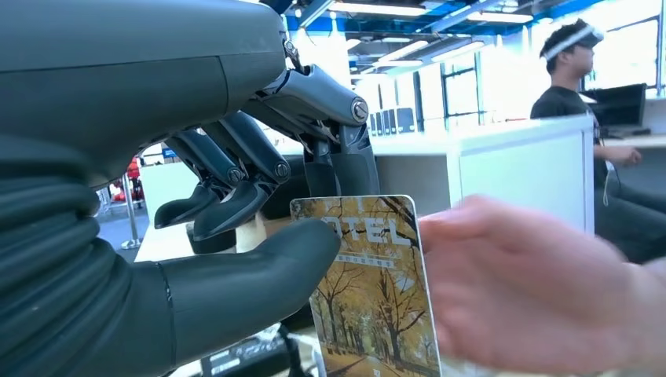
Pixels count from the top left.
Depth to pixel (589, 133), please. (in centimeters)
37 centimeters

